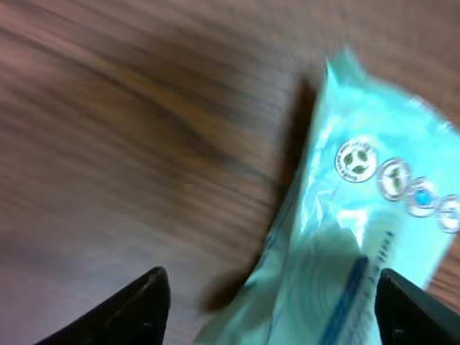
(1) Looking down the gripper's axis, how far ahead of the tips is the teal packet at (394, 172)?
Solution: 2.6 cm.
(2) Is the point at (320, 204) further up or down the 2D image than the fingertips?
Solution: Up.
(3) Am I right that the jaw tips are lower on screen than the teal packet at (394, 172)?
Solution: Yes.
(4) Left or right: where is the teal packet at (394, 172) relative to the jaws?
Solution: Right.
